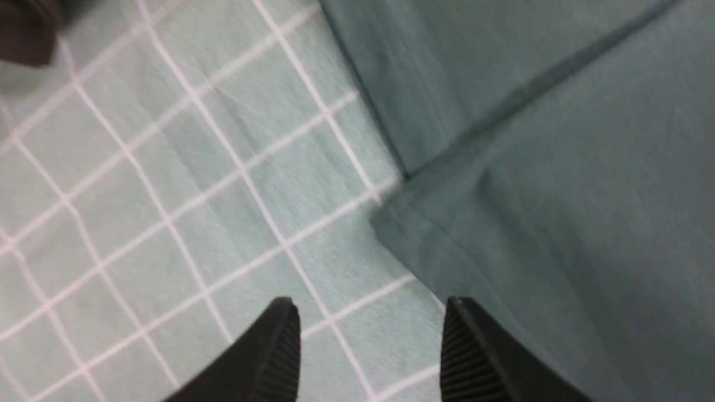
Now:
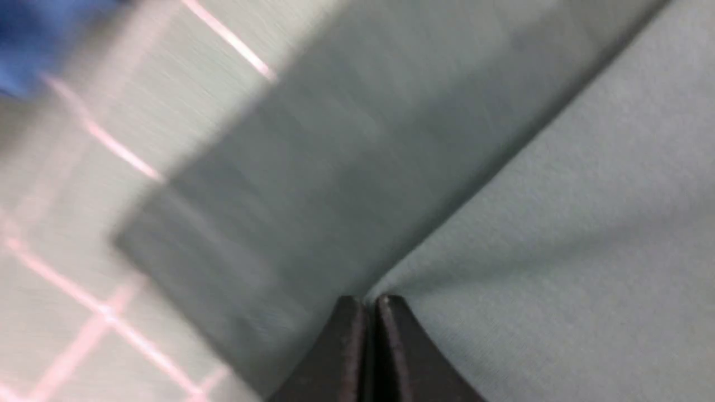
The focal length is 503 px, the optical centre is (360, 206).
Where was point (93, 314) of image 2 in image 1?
[264, 32]
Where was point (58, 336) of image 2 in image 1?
[233, 47]
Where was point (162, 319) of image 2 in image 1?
[316, 47]
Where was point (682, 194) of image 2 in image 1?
out of view
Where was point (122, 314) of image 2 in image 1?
[286, 36]
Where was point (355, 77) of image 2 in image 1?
out of view
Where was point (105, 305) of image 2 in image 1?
[276, 27]
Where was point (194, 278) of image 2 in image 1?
[350, 16]
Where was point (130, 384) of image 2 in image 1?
[278, 96]
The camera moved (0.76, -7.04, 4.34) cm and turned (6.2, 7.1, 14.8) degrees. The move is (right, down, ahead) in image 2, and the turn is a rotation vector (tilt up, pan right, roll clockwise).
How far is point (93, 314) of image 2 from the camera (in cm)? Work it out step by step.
Same point in image 1: (264, 32)
Lens distortion: small
Without the rotation = (264, 32) rotated by (-6.2, -7.1, -14.8) degrees = (167, 123)
Disparity in y = 123 - 314 = -191 px
Pixels from centre = 123 - 206 = -83 px
Depth = (focal length * move down - pixels from centre * move ahead) / disparity = (503 * (-7.04) - (-83) * 4.34) / (-191) = (-3541.12 - (-360.22)) / (-191) = -3180.9 / (-191) = 16.7 cm
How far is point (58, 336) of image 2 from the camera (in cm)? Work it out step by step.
Same point in image 1: (233, 47)
Lens distortion: small
Without the rotation = (233, 47) rotated by (-6.2, -7.1, -14.8) degrees = (138, 145)
Disparity in y = 145 - 336 = -191 px
Pixels from centre = 145 - 206 = -61 px
Depth = (focal length * move down - pixels from centre * move ahead) / disparity = (503 * (-7.04) - (-61) * 4.34) / (-191) = (-3541.12 - (-264.74)) / (-191) = -3276.38 / (-191) = 17.2 cm
